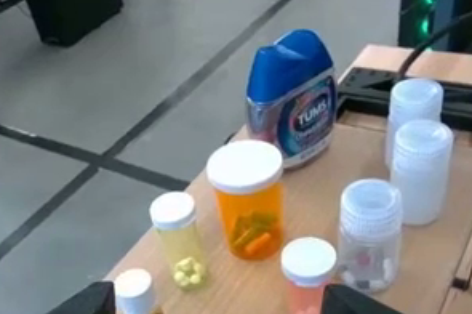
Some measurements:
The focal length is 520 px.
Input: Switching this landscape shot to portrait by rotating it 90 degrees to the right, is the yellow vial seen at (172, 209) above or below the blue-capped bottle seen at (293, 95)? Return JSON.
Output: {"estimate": "above"}
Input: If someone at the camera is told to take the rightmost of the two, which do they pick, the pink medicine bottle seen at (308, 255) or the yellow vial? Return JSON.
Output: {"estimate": "the pink medicine bottle"}
